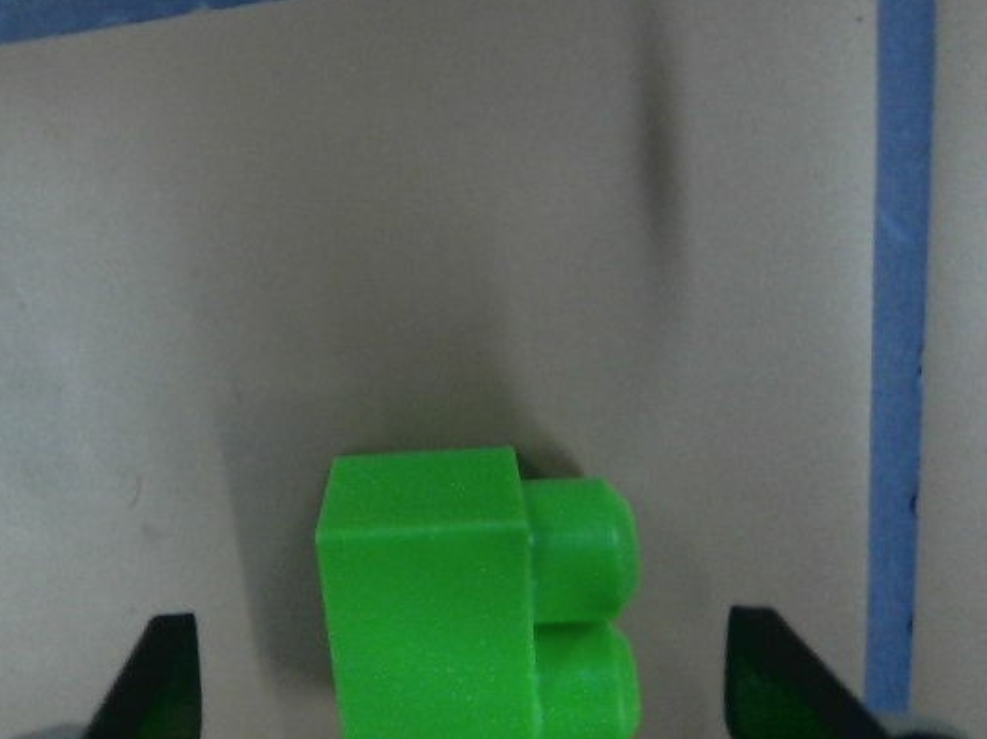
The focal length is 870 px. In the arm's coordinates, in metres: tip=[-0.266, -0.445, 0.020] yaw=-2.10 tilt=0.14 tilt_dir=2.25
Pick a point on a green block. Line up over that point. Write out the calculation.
Green block: pixel (478, 581)
Where the gripper would land: (457, 631)
Offset right in the image ≈ 0.003 m
Offset up in the image ≈ 0.012 m
Image right, in the arm's axes = (cos(yaw), sin(yaw)) = (cos(-2.10), sin(-2.10)) = (-0.505, -0.863)
Image up, in the arm's axes = (-sin(yaw), cos(yaw)) = (0.863, -0.505)
Move = offset right × image right + offset up × image up = 0.003 × (-0.505, -0.863) + 0.012 × (0.863, -0.505) = (0.009, -0.009) m
Goal = tip + move = (-0.266, -0.445) + (0.009, -0.009) = (-0.257, -0.454) m
Length of the move = √(0.009² + (-0.009)²) = 0.013 m
Lined up already (within 0.02 m)? 0.013 < 0.02, so yes
